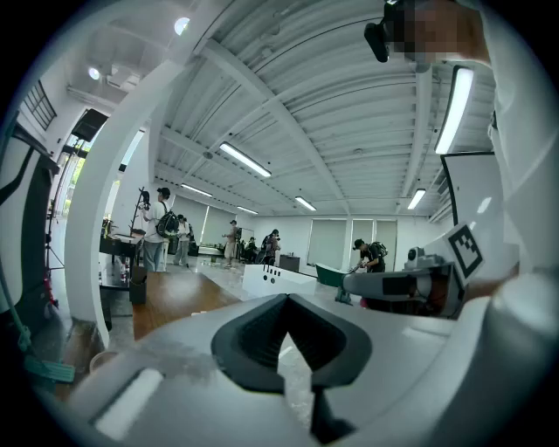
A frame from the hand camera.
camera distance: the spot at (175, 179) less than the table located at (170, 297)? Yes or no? No.
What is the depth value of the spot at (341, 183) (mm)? Approximately 3063 mm.
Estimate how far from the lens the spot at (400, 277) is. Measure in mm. Approximately 105 mm.
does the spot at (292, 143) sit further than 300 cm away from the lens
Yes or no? No.
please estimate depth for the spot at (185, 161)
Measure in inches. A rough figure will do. That's 116 in.
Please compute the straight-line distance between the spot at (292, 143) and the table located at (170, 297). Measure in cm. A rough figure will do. I'd say 255 cm.
